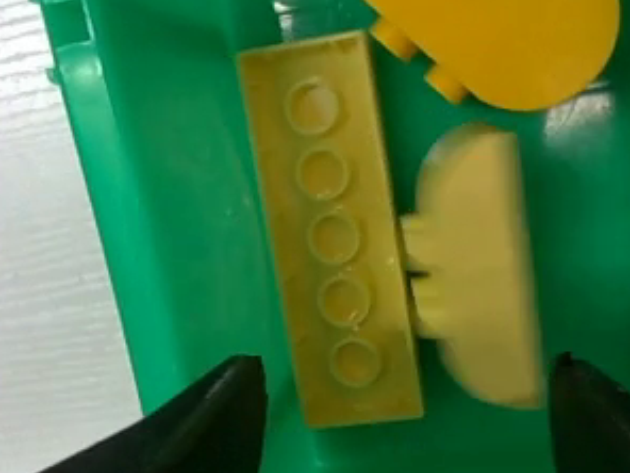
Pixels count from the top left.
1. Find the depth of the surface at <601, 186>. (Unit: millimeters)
205 mm
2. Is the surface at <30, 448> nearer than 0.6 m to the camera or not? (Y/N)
Y
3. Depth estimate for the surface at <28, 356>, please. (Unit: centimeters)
24.2 cm
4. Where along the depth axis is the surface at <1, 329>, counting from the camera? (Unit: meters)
0.242 m
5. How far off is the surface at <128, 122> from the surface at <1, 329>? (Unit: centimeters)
11.7 cm
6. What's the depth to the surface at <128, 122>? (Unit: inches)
5.9 in
